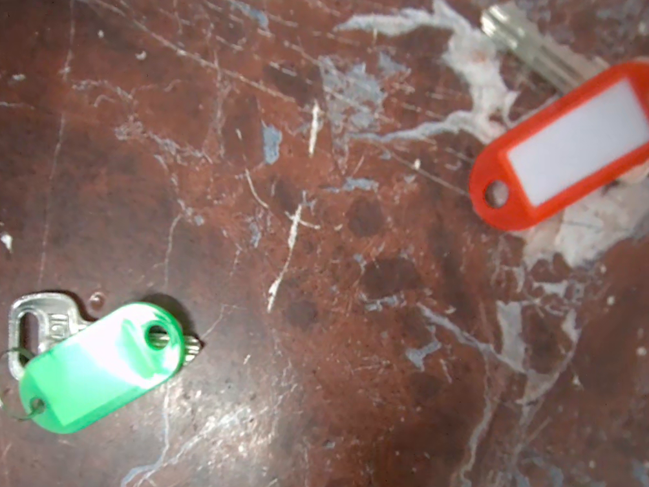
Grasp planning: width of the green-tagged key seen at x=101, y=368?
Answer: 22mm
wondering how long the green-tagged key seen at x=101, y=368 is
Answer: 50mm
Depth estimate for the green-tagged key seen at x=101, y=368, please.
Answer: 117mm
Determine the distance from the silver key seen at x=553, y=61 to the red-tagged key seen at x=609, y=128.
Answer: 20mm
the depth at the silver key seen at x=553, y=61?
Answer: 106mm
